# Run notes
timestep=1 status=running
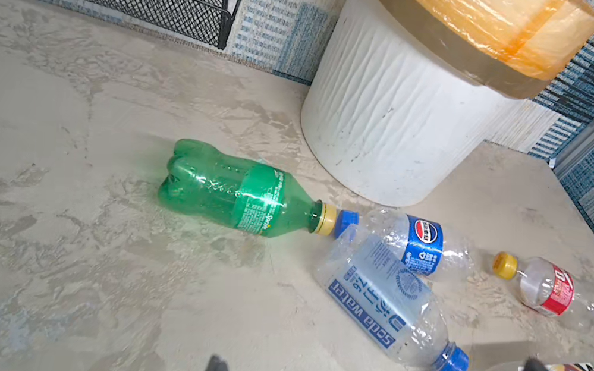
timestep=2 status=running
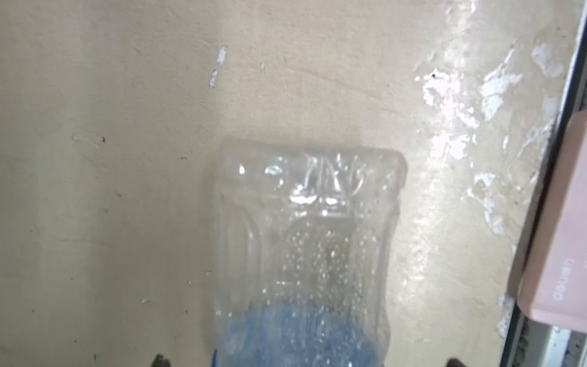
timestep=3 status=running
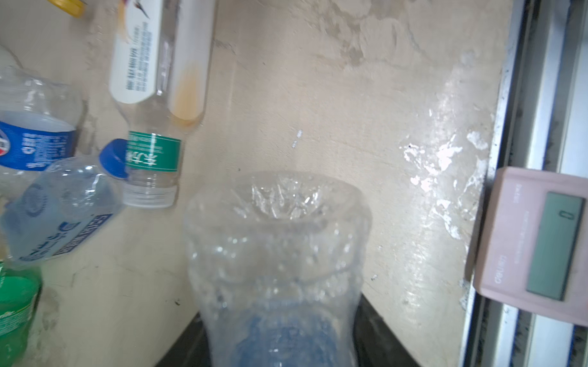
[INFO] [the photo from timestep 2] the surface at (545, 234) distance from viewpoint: 120 millimetres.
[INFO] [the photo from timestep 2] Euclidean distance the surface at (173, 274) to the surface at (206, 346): 39 millimetres.
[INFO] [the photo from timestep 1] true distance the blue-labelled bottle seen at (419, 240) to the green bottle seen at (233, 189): 195 millimetres.
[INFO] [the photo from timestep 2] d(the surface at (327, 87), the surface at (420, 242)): 76 millimetres.
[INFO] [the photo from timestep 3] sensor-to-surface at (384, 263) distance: 176 millimetres.
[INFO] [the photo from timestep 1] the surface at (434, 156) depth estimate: 439 millimetres.
